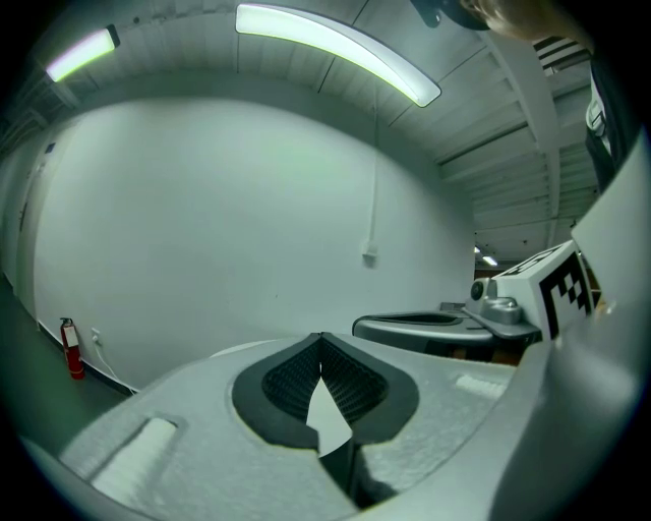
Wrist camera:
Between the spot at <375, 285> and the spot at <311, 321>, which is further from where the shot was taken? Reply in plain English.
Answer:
That would be the spot at <375, 285>.
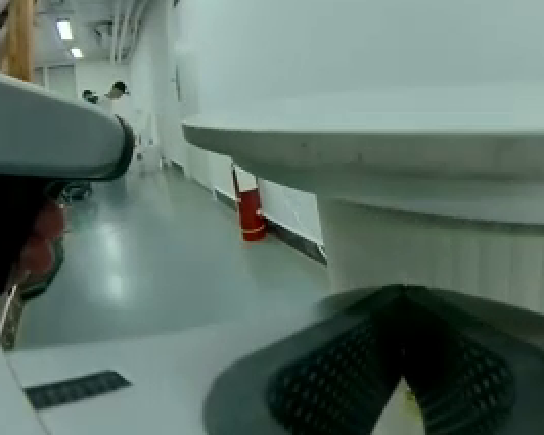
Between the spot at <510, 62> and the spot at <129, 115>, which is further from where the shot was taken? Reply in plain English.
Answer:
That would be the spot at <129, 115>.
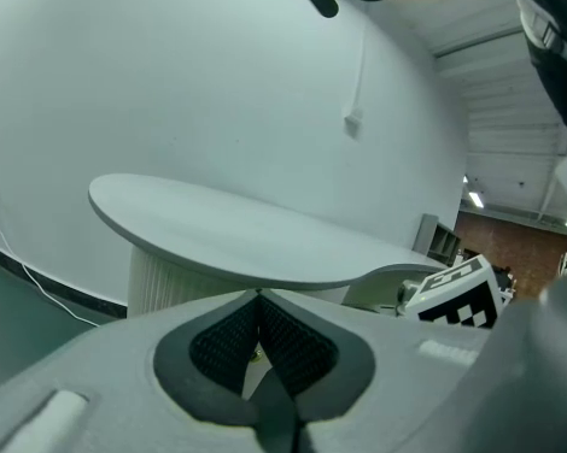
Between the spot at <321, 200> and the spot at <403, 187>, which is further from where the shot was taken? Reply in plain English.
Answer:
That would be the spot at <403, 187>.
